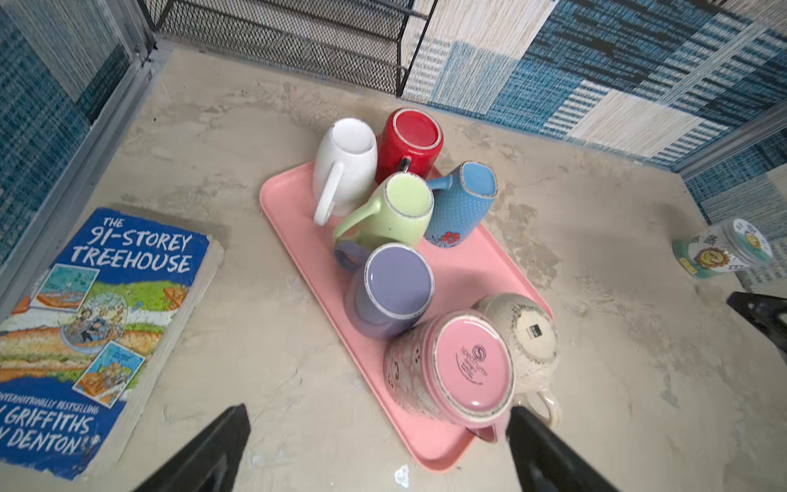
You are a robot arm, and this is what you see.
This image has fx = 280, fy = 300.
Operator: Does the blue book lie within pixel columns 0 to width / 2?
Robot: yes
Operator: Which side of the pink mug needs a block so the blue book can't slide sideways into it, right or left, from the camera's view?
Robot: left
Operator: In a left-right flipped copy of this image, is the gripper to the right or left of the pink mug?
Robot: right
